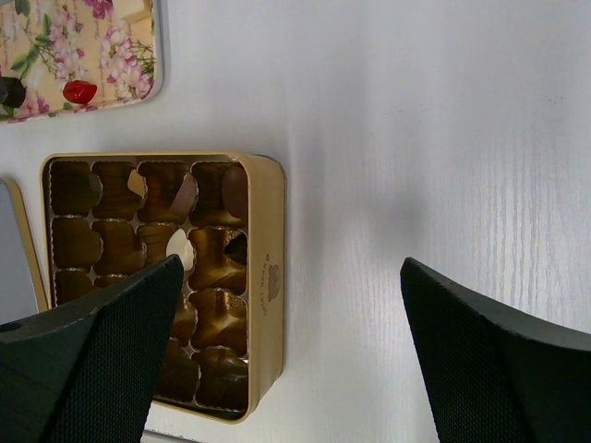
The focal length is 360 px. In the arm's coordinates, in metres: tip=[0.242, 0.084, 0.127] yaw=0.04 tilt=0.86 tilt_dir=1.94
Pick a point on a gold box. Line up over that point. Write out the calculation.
Gold box: pixel (109, 228)
Spot straight below the gripper: (350, 235)
Offset right in the picture ≈ -0.175 m
Offset up in the picture ≈ 0.002 m
Picture right, in the arm's axes = (cos(yaw), sin(yaw)) = (cos(0.04), sin(0.04)) = (0.999, 0.040)
Picture up, in the arm's axes = (-sin(yaw), cos(yaw)) = (-0.040, 0.999)
Move = offset right * picture right + offset up * picture up = -0.175 * (0.999, 0.040) + 0.002 * (-0.040, 0.999) = (-0.175, -0.005) m
Goal = tip + move = (0.242, 0.084) + (-0.175, -0.005) = (0.067, 0.079) m
Distance to move = sqrt((-0.175)^2 + (-0.005)^2) = 0.175 m
Lined up before moving (within 0.02 m)? 0.175 >= 0.02, so no
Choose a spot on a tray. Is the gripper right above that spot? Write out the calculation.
Tray: pixel (56, 41)
Spot straight below the gripper: (350, 235)
Offset right in the picture ≈ -0.266 m
Offset up in the picture ≈ 0.165 m
Picture right, in the arm's axes = (cos(yaw), sin(yaw)) = (cos(0.04), sin(0.04)) = (0.999, 0.040)
Picture up, in the arm's axes = (-sin(yaw), cos(yaw)) = (-0.040, 0.999)
Move = offset right * picture right + offset up * picture up = -0.266 * (0.999, 0.040) + 0.165 * (-0.040, 0.999) = (-0.272, 0.154) m
Goal = tip + move = (0.242, 0.084) + (-0.272, 0.154) = (-0.030, 0.238) m
Distance to move = sqrt((-0.272)^2 + 0.154^2) = 0.313 m
Lined up (within 0.02 m)? 0.313 >= 0.02, so no
